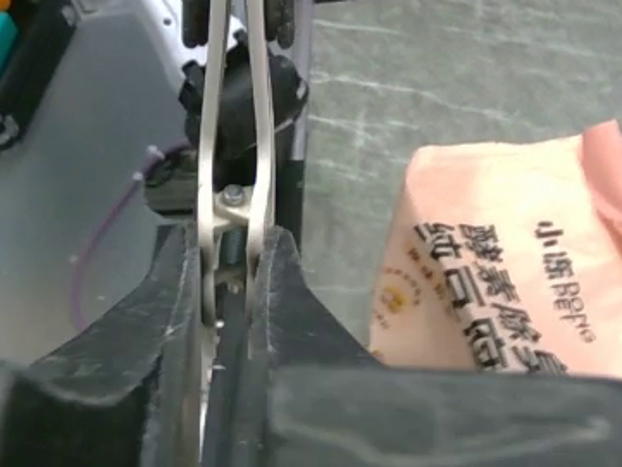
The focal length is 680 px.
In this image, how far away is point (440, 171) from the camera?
0.393m

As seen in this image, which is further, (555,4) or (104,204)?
(555,4)

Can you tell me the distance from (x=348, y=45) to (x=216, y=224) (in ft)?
1.966

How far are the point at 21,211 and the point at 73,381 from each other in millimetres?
609

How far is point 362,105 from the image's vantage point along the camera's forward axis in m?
0.654

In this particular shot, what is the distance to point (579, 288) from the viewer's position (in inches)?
13.83

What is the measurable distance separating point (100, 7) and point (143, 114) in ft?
0.669

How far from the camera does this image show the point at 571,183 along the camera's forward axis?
38.1cm

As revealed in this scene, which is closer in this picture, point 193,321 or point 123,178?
point 193,321

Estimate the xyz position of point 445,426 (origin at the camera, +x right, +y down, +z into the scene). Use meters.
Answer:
(0.006, 0.009, 0.033)

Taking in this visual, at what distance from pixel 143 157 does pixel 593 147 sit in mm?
414

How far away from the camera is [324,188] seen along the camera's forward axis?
0.604 m

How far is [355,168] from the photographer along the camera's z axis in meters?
0.613

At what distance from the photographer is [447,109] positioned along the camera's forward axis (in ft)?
2.091

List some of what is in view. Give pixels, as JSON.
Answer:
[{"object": "thin white clip", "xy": [230, 95]}]

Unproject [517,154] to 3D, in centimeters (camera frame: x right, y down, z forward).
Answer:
(11.9, -4.6, 39.9)

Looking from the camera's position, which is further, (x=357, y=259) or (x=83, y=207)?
(x=83, y=207)

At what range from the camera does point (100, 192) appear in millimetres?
626
